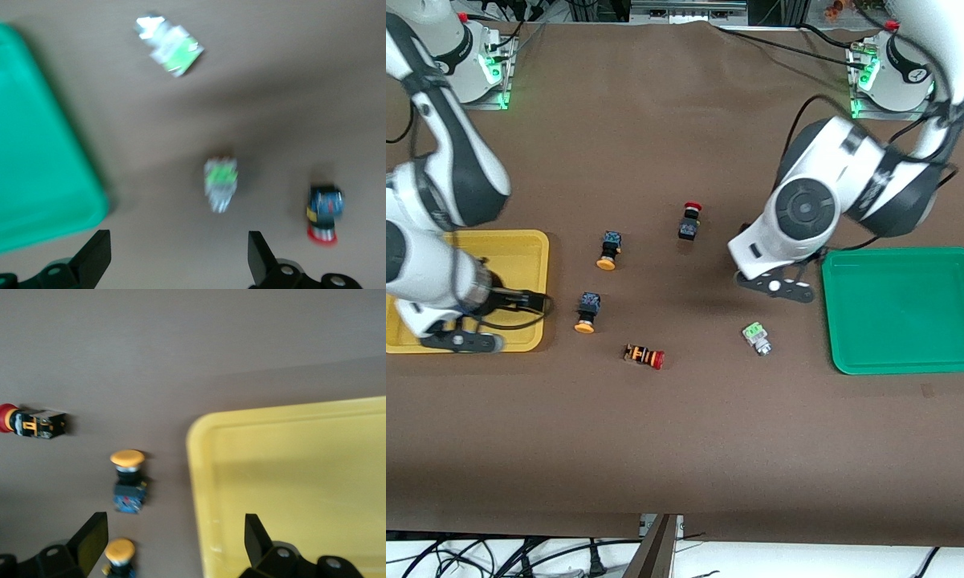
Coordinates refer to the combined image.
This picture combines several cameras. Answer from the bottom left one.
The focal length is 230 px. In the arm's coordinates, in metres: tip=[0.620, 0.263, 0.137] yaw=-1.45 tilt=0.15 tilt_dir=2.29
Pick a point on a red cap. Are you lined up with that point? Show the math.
Red cap: pixel (6, 418)
Going straight down, the gripper lands at: (196, 466)
Gap right in the image ≈ -0.230 m
Gap up in the image ≈ 0.058 m
Image right, in the arm's axes = (cos(yaw), sin(yaw)) = (cos(-1.45), sin(-1.45)) = (0.121, -0.993)
Image up, in the arm's axes = (-sin(yaw), cos(yaw)) = (0.993, 0.121)
Move = gap right × image right + gap up × image up = -0.230 × (0.121, -0.993) + 0.058 × (0.993, 0.121) = (0.030, 0.235) m
Target = tip + move = (0.620, 0.263) + (0.030, 0.235) = (0.650, 0.498) m
Distance to move = √(0.030² + 0.235²) = 0.237 m
Lined up (within 0.02 m)? 0.237 ≥ 0.02, so no
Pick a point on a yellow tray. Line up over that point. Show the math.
Yellow tray: pixel (289, 470)
Going straight down, the gripper lands at: (196, 466)
Gap right in the image ≈ 0.113 m
Gap up in the image ≈ -0.013 m
Image right, in the arm's axes = (cos(yaw), sin(yaw)) = (cos(-1.45), sin(-1.45)) = (0.121, -0.993)
Image up, in the arm's axes = (-sin(yaw), cos(yaw)) = (0.993, 0.121)
Move = gap right × image right + gap up × image up = 0.113 × (0.121, -0.993) + (-0.013) × (0.993, 0.121) = (0.001, -0.114) m
Target = tip + move = (0.620, 0.263) + (0.001, -0.114) = (0.621, 0.149) m
Distance to move = √(0.001² + (-0.114)²) = 0.114 m
Lined up to begin with (within 0.02 m)? 0.114 ≥ 0.02, so no
